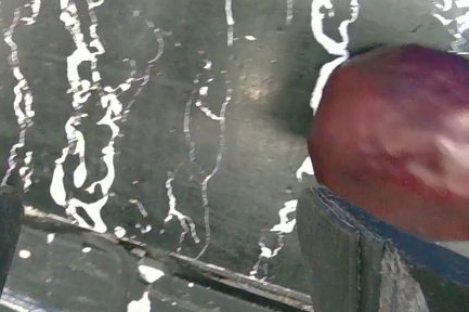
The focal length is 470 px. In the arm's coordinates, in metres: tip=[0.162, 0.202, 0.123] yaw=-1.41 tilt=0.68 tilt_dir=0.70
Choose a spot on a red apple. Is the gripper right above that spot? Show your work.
Red apple: pixel (440, 147)
Going straight down, the gripper lands at: (240, 118)
Error right in the picture ≈ 0.084 m
Error up in the picture ≈ 0.013 m (measured in the arm's xy plane; from this camera angle, the point appears below the landing spot)
Picture right, in the arm's axes = (cos(yaw), sin(yaw)) = (cos(-1.41), sin(-1.41)) = (0.160, -0.987)
Picture up, in the arm's axes = (-sin(yaw), cos(yaw)) = (0.987, 0.160)
Move = error right * picture right + error up * picture up = 0.084 * (0.160, -0.987) + 0.013 * (0.987, 0.160) = (0.026, -0.081) m
Target = tip + move = (0.162, 0.202) + (0.026, -0.081) = (0.188, 0.121) m
Distance to move = sqrt(0.026^2 + (-0.081)^2) = 0.085 m
Lined up (within 0.02 m)? 0.085 >= 0.02, so no
